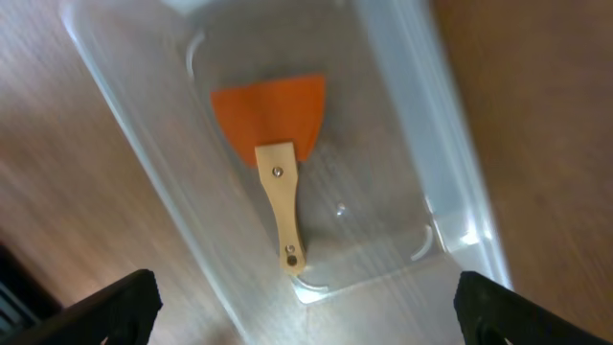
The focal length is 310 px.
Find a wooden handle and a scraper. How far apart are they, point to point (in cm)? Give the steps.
Wooden handle: at (275, 156), depth ≈ 26.9 cm
Scraper: at (269, 111), depth ≈ 26.5 cm
Offset in the image plane ≈ 3.8 cm
Depth offset = 26.9 - 26.5 = 0.4 cm
Straight-line distance = √(offset in the image plane² + depth offset²) = √(3.8² + 0.4²) = 3.8 cm
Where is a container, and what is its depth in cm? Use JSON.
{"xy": [397, 223], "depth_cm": 30.4}
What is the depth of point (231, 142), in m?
0.274
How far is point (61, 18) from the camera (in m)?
0.272
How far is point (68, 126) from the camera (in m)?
0.296
